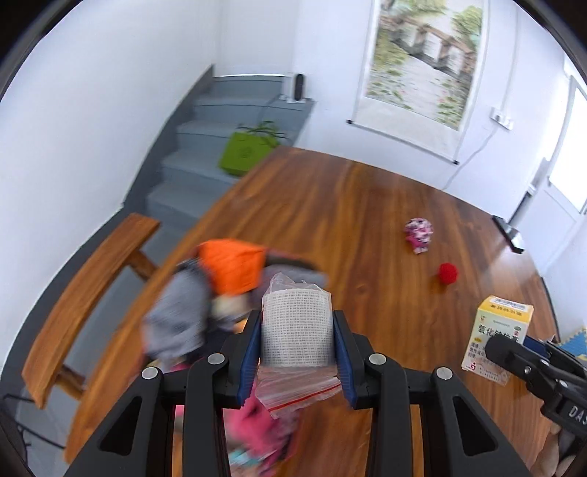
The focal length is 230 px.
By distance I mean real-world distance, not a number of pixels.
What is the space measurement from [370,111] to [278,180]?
3.767ft

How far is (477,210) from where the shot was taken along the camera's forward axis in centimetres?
58.5

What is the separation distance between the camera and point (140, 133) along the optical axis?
1080mm

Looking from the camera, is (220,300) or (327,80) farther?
(327,80)

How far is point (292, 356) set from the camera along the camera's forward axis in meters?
0.092

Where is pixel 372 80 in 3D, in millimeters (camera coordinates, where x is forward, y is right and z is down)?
(1041, 480, -1125)

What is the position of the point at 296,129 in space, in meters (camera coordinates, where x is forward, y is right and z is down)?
(1.309, 0.001, -0.840)

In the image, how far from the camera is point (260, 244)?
389 mm

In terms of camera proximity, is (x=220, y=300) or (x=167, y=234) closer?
(x=220, y=300)

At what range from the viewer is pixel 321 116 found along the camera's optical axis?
1366 millimetres

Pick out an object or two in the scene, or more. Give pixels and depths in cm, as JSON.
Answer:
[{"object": "green bag", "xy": [244, 154], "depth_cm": 114.4}, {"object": "wooden table", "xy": [330, 205], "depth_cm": 48.3}]

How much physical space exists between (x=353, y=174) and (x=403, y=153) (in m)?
1.002

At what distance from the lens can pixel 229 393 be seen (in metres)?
0.064

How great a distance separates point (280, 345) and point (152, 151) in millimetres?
1758

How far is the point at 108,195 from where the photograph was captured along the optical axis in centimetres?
105.3

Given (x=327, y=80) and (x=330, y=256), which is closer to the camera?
(x=330, y=256)

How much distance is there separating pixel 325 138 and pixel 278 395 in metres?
1.664

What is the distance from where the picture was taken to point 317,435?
0.201 meters
